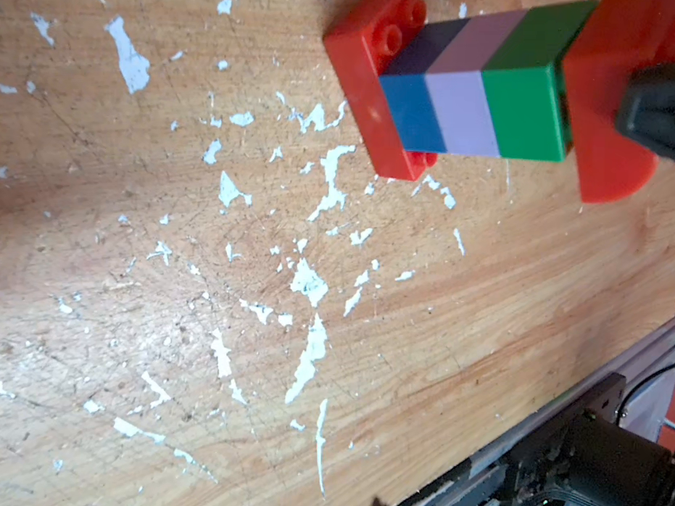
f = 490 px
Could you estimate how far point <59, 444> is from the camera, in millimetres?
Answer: About 142 millimeters
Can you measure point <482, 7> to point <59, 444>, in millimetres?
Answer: About 255 millimeters
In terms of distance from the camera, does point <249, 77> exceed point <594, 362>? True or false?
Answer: False
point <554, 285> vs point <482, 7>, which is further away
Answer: Point <554, 285>
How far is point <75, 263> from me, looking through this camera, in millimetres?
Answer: About 134 millimeters
